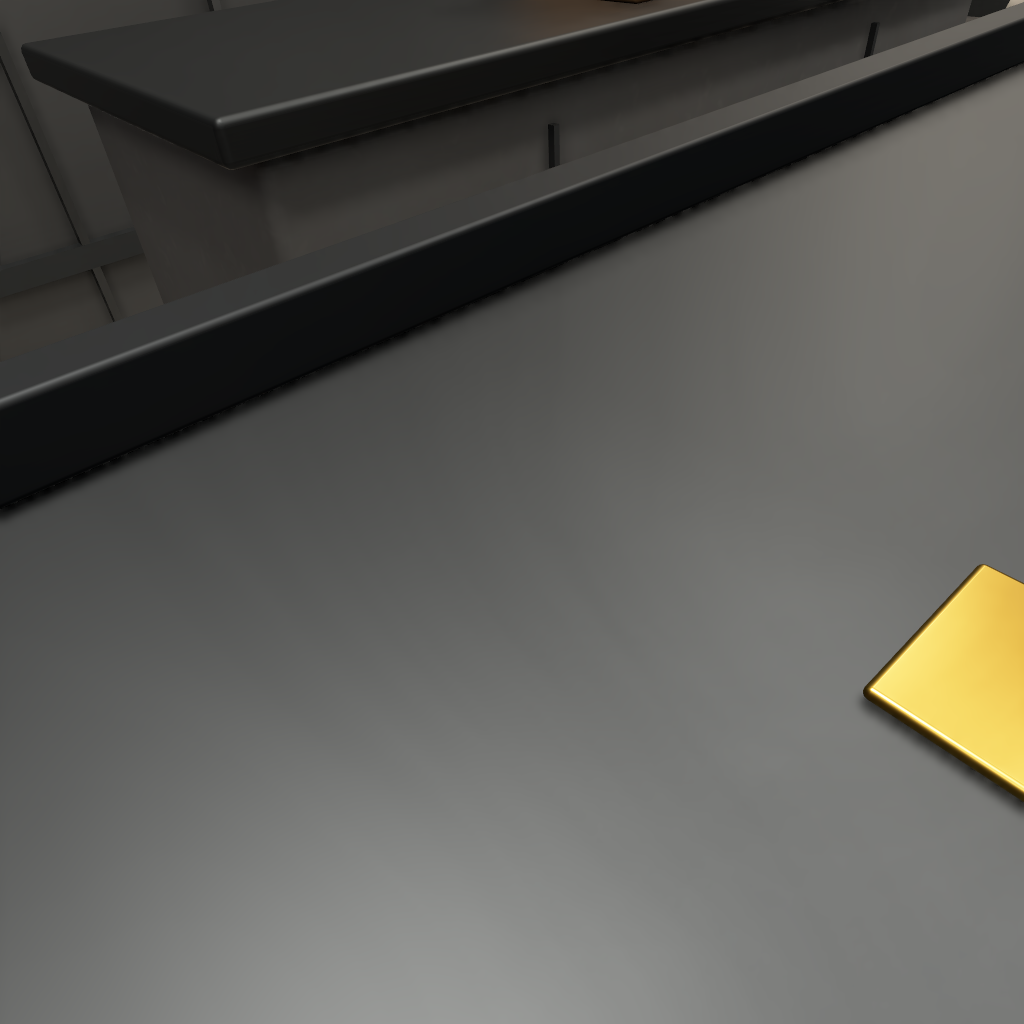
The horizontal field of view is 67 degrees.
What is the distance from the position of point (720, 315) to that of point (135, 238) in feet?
6.838

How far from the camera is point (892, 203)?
40.6 centimetres

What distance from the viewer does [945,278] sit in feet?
1.108

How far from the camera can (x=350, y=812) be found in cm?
16.5

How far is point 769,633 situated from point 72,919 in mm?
166

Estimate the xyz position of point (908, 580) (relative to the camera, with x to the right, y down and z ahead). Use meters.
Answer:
(0.107, 0.018, 0.206)

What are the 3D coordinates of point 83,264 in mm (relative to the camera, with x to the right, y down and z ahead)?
(-1089, -629, 1945)

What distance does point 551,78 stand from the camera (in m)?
0.973

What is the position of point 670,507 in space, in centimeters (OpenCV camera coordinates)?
(4.8, -0.1, 23.4)

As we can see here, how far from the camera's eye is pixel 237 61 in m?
0.942

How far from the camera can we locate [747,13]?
3.785 ft

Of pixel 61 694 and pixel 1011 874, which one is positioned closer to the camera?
pixel 1011 874

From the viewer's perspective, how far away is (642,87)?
3.731ft

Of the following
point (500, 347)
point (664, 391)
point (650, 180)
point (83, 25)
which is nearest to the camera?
point (664, 391)

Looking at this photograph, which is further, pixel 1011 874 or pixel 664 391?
pixel 664 391

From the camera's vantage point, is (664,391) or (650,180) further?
(650,180)

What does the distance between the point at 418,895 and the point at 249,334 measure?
0.204m

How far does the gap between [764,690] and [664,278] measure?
0.746ft

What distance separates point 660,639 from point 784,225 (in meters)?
0.284

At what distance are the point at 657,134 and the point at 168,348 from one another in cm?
28.0

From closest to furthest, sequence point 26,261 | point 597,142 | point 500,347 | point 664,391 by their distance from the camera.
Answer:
point 664,391 < point 500,347 < point 597,142 < point 26,261

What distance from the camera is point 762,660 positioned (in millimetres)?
189

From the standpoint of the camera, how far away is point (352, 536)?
0.232 m
